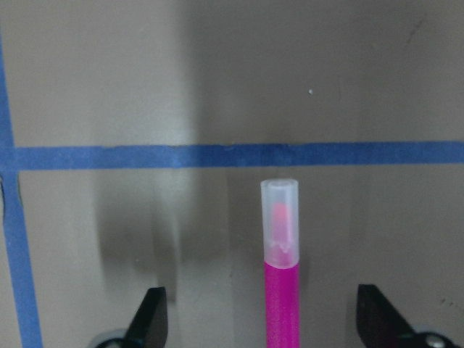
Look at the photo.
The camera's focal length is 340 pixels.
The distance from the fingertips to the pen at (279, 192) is 5.4 cm.
